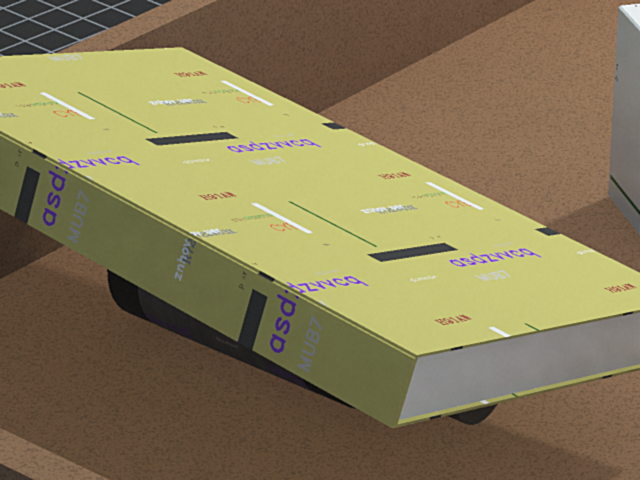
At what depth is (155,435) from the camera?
971 millimetres

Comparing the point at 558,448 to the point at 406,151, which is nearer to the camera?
the point at 558,448

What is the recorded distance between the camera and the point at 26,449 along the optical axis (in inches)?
32.60

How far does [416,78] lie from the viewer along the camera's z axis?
4.024ft

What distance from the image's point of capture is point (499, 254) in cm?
94.1

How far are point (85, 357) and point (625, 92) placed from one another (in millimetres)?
236

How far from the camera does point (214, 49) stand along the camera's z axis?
1.127 m

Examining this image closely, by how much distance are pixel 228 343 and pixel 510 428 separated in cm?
10.2

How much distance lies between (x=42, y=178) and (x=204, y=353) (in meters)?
0.135

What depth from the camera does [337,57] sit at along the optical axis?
3.919ft

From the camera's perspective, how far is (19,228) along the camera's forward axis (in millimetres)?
1068

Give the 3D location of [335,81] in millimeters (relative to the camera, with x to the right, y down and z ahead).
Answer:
(7, -67, 1199)

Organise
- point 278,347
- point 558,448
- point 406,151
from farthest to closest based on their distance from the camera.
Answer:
point 406,151, point 558,448, point 278,347

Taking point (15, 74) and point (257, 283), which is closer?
point (257, 283)

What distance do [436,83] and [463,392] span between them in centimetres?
37.8

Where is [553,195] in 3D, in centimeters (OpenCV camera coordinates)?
(9.2, -1.8, 112.9)

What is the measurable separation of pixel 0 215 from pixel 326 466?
18.0 centimetres

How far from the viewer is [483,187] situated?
113.5cm

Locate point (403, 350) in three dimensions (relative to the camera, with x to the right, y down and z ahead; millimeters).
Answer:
(24, 32, 830)

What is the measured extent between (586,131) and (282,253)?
1.075ft

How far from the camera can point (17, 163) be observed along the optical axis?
91.5cm

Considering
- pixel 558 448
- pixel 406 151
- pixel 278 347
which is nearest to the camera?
pixel 278 347

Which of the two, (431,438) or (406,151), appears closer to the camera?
(431,438)
